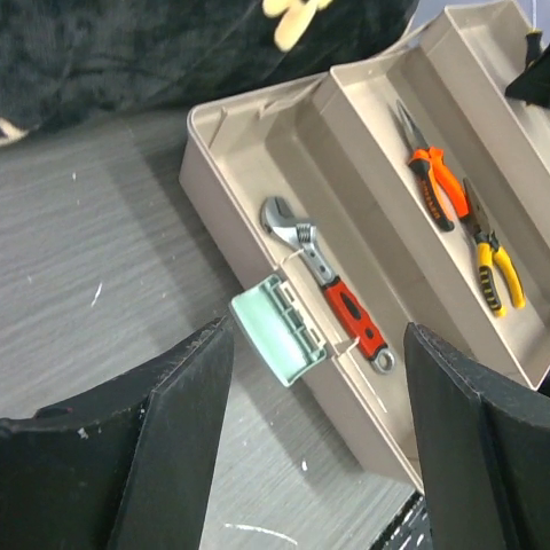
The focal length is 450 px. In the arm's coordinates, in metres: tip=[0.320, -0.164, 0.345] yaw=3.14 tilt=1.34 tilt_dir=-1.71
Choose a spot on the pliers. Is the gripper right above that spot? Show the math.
Pliers: at (490, 252)
Where the gripper would land: (148, 421)
Offset right in the picture ≈ 0.315 m
Offset up in the picture ≈ 0.185 m
Picture right, in the arm's axes = (cos(yaw), sin(yaw)) = (cos(3.14), sin(3.14)) = (-1.000, 0.002)
Picture up, in the arm's axes = (-sin(yaw), cos(yaw)) = (-0.002, -1.000)
Move = offset right · picture right + offset up · picture up = 0.315 · (-1.000, 0.002) + 0.185 · (-0.002, -1.000) = (-0.315, -0.184) m
Goal = tip + move = (0.320, -0.164) + (-0.315, -0.184) = (0.005, -0.348) m
Distance to move = √((-0.315)² + (-0.184)²) = 0.365 m
Lined up (within 0.02 m)? 0.365 ≥ 0.02, so no
